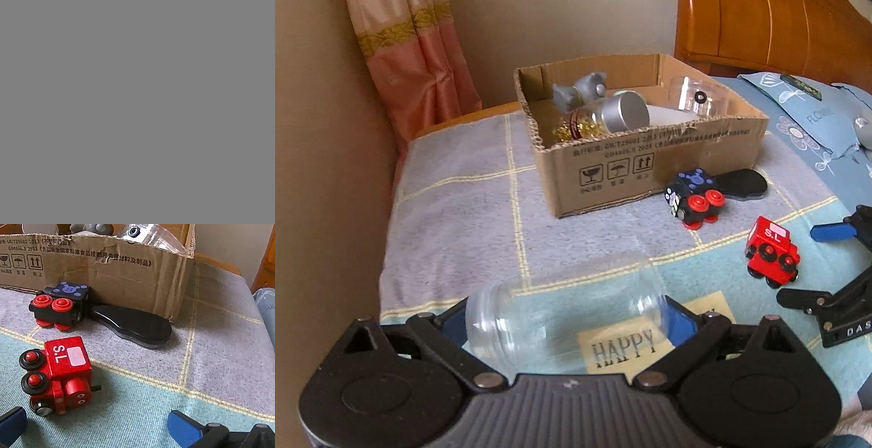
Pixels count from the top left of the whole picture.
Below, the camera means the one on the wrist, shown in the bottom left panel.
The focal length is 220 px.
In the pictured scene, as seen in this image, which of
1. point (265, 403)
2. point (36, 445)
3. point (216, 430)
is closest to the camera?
point (216, 430)

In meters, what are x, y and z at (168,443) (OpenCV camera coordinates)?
(0.024, 0.074, 0.140)

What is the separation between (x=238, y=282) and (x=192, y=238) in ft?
0.565

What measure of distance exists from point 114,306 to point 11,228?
0.200 m

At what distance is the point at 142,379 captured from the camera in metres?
0.178

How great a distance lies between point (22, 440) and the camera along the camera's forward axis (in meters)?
0.120

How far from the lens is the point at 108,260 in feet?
0.661

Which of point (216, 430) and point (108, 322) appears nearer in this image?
point (216, 430)

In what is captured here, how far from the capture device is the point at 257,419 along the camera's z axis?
0.542ft

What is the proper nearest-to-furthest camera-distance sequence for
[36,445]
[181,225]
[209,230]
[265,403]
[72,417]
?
1. [36,445]
2. [72,417]
3. [265,403]
4. [181,225]
5. [209,230]

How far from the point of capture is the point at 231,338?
24.0cm

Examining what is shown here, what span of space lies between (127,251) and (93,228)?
183mm

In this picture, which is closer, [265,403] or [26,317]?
[265,403]

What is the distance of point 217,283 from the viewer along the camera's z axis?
348mm

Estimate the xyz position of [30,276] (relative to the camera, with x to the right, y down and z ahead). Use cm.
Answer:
(-12.4, -7.4, 23.1)

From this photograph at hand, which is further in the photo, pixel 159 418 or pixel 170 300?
pixel 170 300

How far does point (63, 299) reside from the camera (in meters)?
0.194

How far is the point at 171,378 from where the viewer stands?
0.603 ft

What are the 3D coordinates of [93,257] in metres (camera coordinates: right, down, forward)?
(-0.040, -0.077, 0.202)

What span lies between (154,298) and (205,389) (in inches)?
3.89

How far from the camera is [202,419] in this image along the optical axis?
0.520 feet

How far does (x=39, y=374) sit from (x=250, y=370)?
0.661ft

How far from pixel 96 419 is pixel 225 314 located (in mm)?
217
